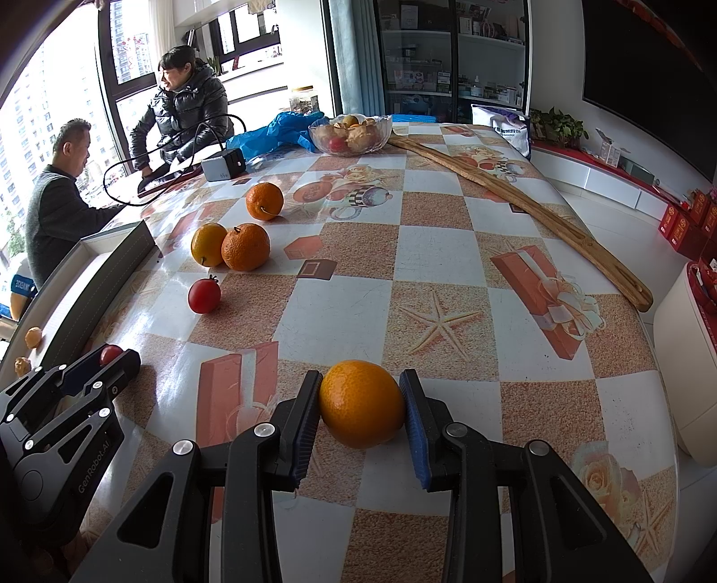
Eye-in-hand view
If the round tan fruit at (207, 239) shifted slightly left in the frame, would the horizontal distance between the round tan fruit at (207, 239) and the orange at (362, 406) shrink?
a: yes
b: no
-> b
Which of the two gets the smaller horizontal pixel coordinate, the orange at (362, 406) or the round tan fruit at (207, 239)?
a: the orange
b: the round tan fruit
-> b
